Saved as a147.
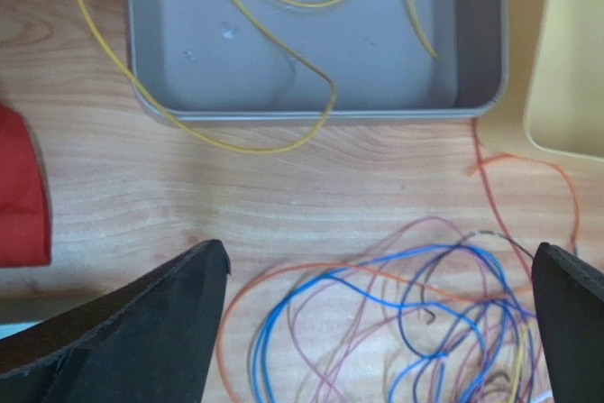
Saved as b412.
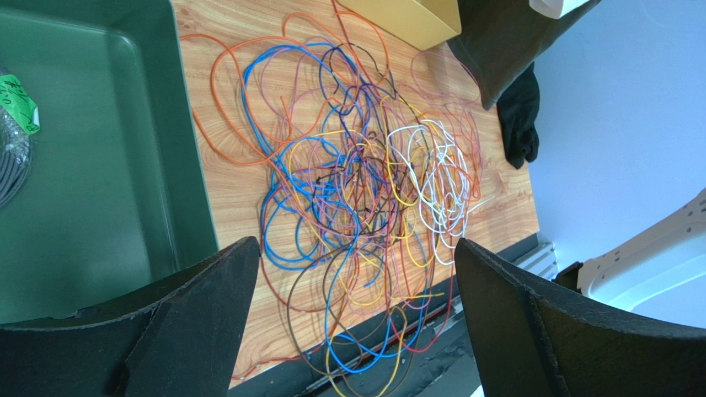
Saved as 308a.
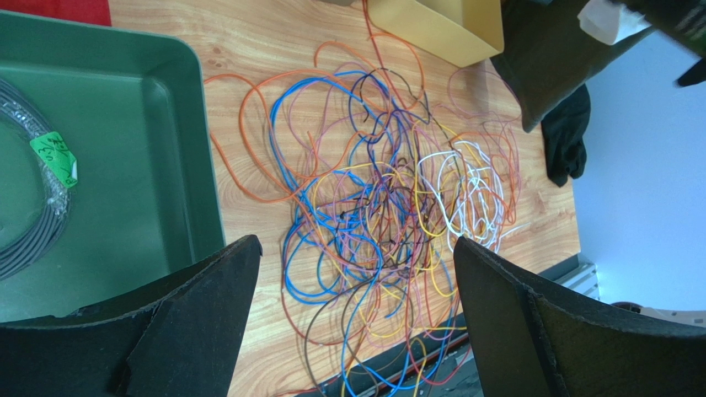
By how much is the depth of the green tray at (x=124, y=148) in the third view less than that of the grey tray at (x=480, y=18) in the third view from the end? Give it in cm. 10.0 centimetres
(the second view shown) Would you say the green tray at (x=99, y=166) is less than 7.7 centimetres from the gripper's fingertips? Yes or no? no
